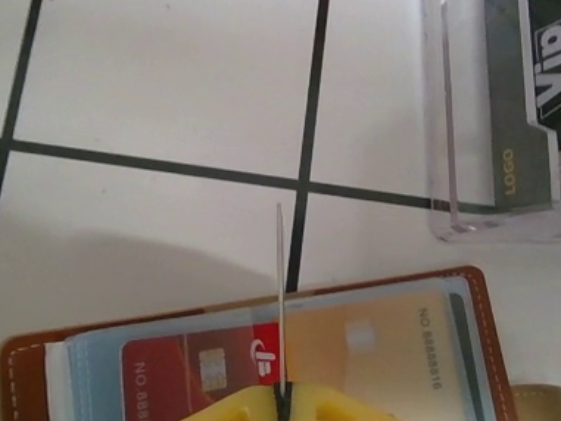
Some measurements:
Next: the surface at (483, 139) or the surface at (327, 361), which is closer to the camera?
A. the surface at (483, 139) B. the surface at (327, 361)
Answer:
B.
How far off is the surface at (480, 255) from the surface at (86, 146)?
A. 9.6 cm B. 13.9 cm
Answer:
B.
Checking: how far is the surface at (480, 255) from my camera right now?
A. 20.1 cm B. 6.3 cm C. 11.2 cm
Answer:
A.
Is the surface at (86, 146) more distant from the camera than 35 cm?
A. No B. Yes
Answer:
A.
Find the depth of the surface at (321, 208).
A. 9.3 cm B. 19.8 cm
Answer:
B.
In this picture, how far from the camera is the surface at (457, 5)?
A. 59.3 cm B. 21.7 cm C. 98.1 cm D. 35.9 cm
Answer:
B.
So how far away from us is the surface at (396, 239) in this picture?
A. 34.0 cm B. 19.9 cm
Answer:
B.
